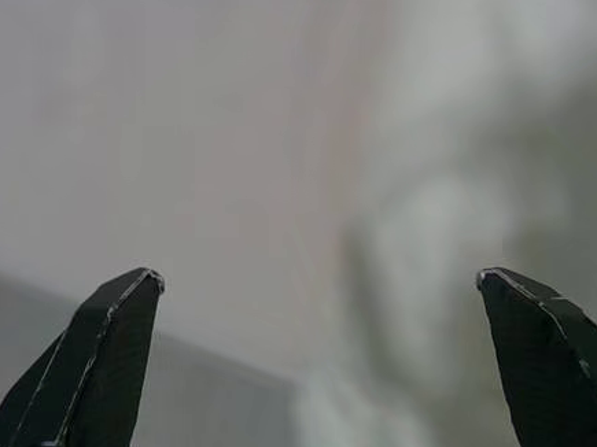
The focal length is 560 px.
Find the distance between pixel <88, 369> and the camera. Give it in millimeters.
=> 76 millimeters
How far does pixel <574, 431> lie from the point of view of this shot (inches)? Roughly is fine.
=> 3 inches
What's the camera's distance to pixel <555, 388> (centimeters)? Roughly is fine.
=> 9 centimeters
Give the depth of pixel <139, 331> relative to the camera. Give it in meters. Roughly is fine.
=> 0.10 meters
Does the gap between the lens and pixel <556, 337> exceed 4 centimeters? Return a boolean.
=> true
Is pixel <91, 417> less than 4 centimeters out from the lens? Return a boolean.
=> false
